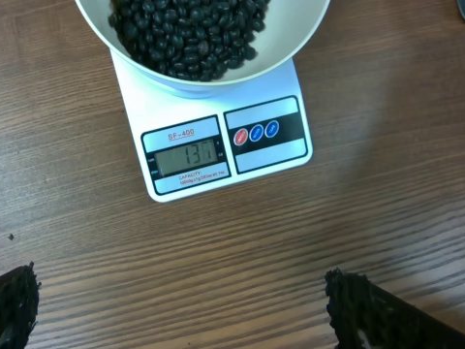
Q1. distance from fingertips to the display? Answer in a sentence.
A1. From the end effector fingertips to the display it is 7.2 inches.

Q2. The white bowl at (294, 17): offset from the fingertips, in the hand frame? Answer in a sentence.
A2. To land the fingertips on the white bowl, translate the gripper 2.9 inches right, 2.9 inches up and 7.0 inches forward.

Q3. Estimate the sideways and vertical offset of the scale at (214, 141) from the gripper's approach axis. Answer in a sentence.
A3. Aligning the claw with the scale at (214, 141) in the end effector's frame takes 0.8 inches right and 0.8 inches down.

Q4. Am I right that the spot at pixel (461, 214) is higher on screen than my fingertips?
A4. Yes.

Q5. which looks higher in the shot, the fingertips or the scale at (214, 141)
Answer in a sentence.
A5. In the shot, the scale at (214, 141) appears higher than the fingertips.

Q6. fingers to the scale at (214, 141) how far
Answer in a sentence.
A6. The separation between the fingertips and the scale measures 7.4 inches.

